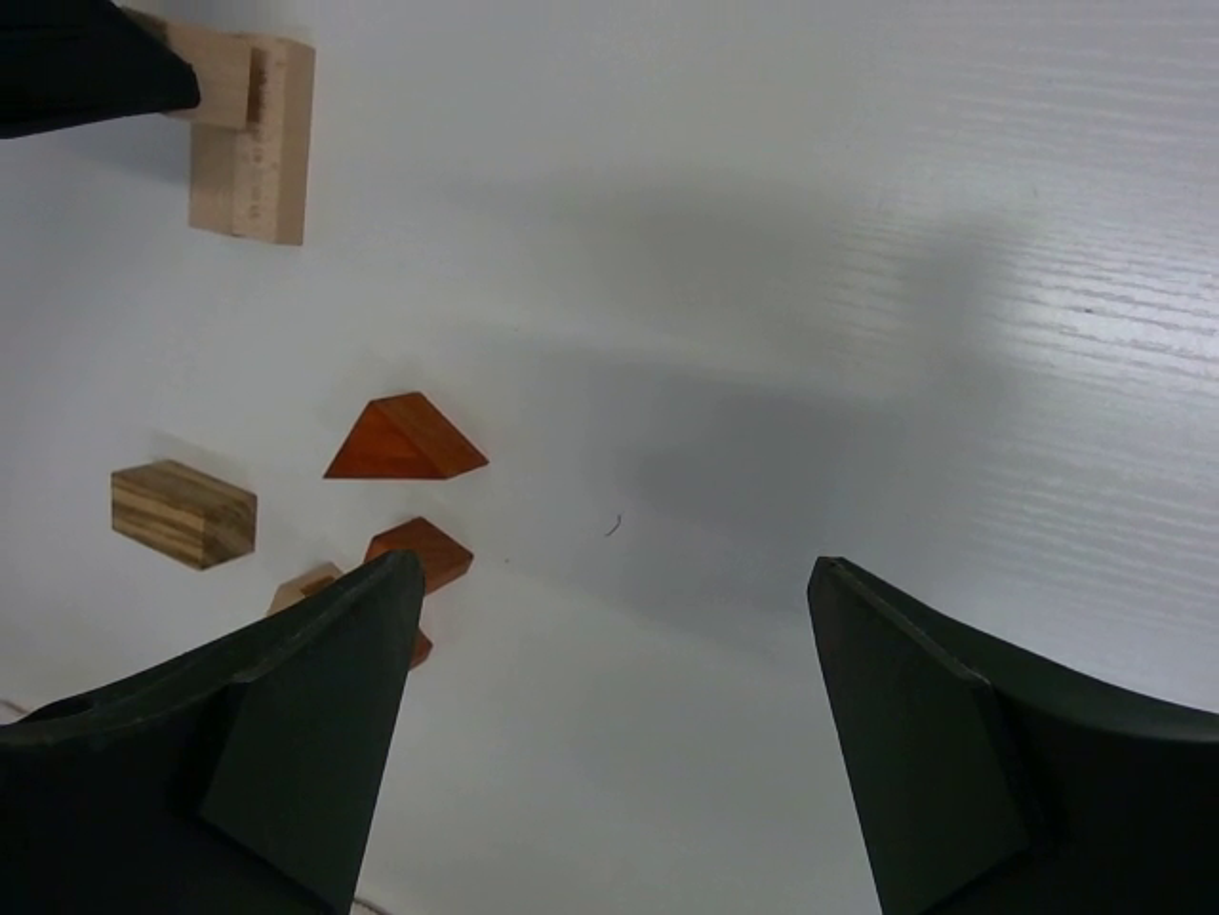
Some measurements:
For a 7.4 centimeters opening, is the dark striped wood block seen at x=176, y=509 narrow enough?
yes

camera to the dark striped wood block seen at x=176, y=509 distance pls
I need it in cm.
It's about 33 centimeters away.

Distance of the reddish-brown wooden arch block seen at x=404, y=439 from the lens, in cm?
27 centimeters.

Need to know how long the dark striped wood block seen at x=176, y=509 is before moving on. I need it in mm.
68 millimeters or so.

